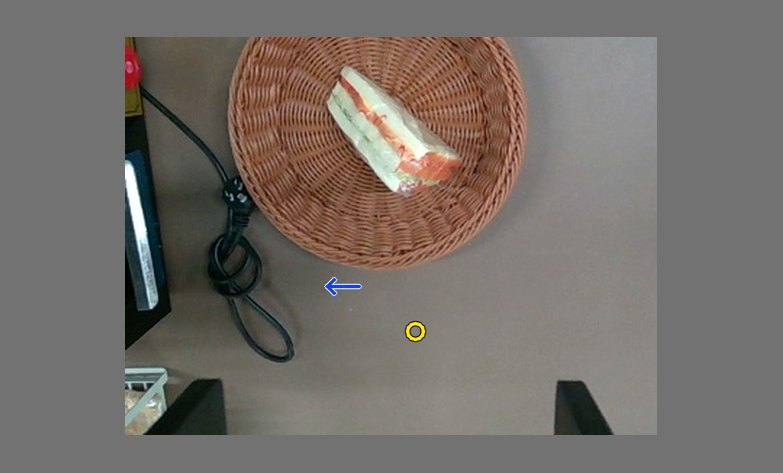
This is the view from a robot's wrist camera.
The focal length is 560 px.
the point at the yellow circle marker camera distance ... 26 in
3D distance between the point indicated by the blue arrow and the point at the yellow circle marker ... 5 in
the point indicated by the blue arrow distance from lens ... 26 in
